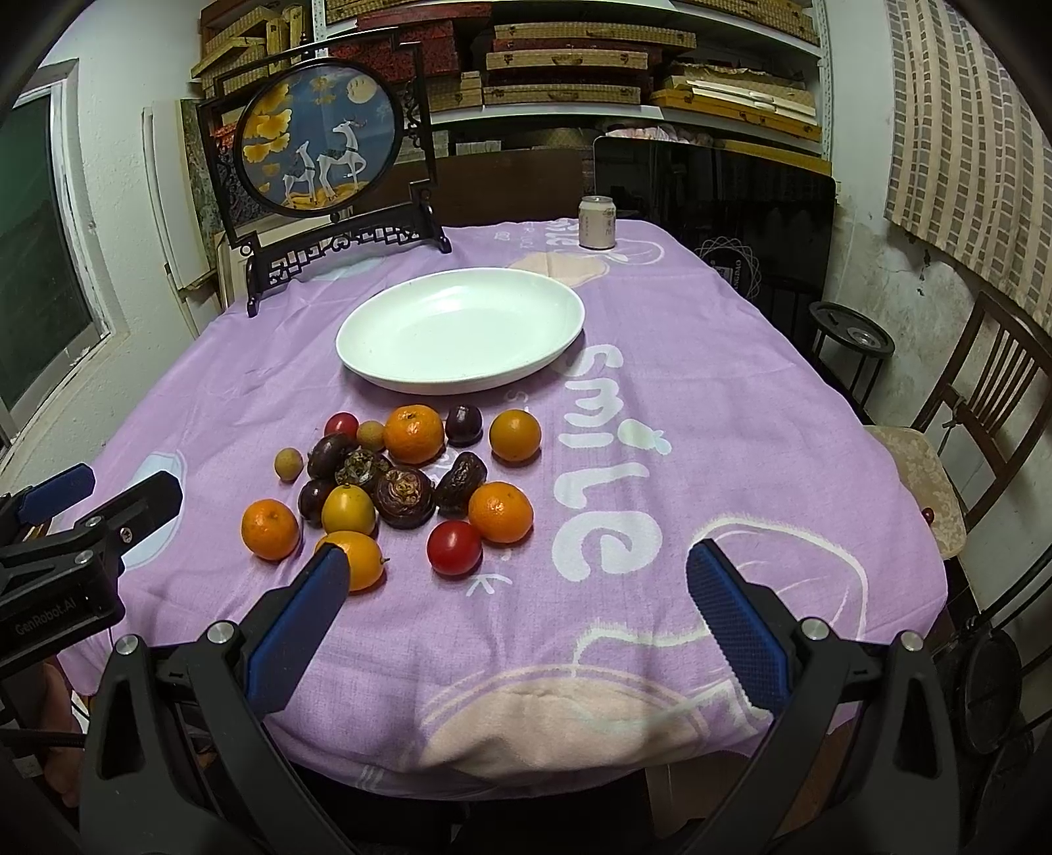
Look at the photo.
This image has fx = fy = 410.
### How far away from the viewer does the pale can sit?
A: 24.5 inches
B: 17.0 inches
A

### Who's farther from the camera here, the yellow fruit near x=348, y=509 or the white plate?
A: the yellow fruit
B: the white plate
B

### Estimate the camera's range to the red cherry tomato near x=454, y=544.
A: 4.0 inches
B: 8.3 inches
B

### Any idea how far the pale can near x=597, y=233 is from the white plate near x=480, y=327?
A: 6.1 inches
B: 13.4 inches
B

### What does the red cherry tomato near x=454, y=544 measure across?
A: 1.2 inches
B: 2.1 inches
A

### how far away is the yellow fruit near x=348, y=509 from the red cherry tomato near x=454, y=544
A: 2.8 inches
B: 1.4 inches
A

